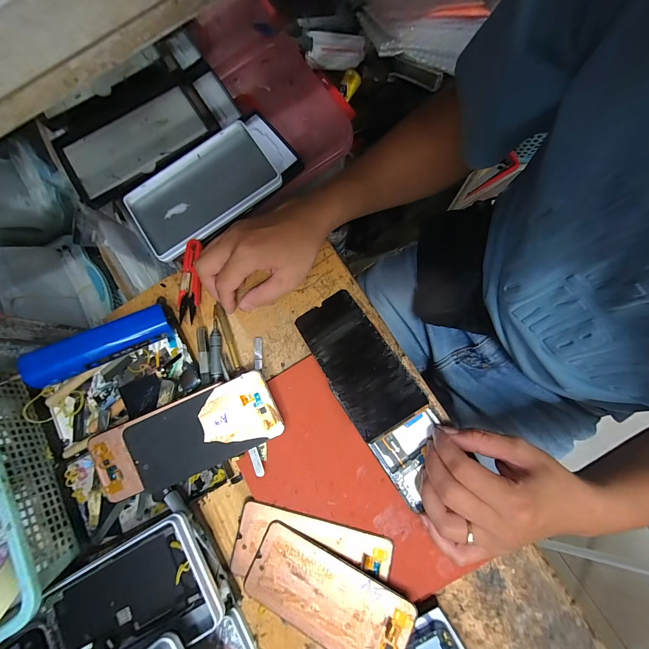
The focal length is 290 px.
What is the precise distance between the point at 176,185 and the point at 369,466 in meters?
0.399

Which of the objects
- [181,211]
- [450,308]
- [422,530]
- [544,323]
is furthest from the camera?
[450,308]

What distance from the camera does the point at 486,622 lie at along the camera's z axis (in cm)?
26.3

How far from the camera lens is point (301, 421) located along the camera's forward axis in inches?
11.92

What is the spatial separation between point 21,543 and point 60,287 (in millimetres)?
356

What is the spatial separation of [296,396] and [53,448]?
267mm

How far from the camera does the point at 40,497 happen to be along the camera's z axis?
278mm

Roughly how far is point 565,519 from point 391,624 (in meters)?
0.176

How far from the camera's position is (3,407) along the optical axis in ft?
0.947

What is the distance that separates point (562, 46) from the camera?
0.599ft

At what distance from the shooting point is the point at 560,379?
1.123 ft

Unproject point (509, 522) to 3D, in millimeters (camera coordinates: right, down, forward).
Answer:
(141, 151, 218)

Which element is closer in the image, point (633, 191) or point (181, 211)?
point (633, 191)

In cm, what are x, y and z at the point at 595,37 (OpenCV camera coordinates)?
(15.9, -16.9, 16.7)

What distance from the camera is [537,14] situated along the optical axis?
18.3cm

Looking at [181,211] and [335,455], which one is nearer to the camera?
[335,455]

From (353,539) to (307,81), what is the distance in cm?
56.3

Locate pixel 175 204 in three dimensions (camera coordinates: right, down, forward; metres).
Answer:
(-0.187, -0.150, 0.356)

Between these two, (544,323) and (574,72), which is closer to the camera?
(574,72)

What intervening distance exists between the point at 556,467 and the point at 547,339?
14.4cm

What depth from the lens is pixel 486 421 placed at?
0.438m

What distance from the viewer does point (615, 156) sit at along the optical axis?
0.187 m

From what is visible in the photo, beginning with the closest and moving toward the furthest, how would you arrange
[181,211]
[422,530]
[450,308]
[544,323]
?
[422,530], [544,323], [181,211], [450,308]
